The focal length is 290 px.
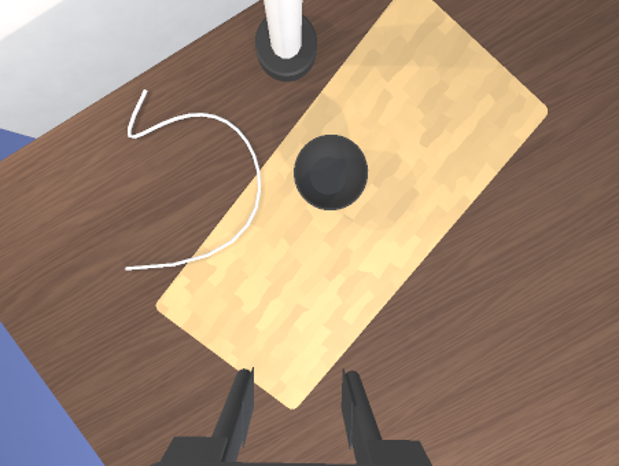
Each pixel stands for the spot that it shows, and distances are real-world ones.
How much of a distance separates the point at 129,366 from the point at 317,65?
569 millimetres

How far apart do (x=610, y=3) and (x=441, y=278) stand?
48.2 centimetres

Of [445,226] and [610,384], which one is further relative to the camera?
[610,384]

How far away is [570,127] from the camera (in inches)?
18.90

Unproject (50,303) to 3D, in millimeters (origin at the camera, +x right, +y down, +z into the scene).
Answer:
(-422, 114, 462)

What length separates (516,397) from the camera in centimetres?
50.9

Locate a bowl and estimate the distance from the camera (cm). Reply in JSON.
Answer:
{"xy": [331, 172], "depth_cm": 46.2}

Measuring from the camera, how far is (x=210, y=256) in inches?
18.37

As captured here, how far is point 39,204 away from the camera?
1.480ft

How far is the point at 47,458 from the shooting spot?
1.170m

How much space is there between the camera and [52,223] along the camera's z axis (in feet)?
1.490

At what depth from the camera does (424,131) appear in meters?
0.468

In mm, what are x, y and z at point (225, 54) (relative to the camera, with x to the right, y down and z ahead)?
(-127, -267, 449)

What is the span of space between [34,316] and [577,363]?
0.911 m

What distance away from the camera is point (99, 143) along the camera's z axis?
0.449 metres

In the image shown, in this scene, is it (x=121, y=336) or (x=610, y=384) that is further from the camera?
(x=610, y=384)

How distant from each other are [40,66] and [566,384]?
3.885ft
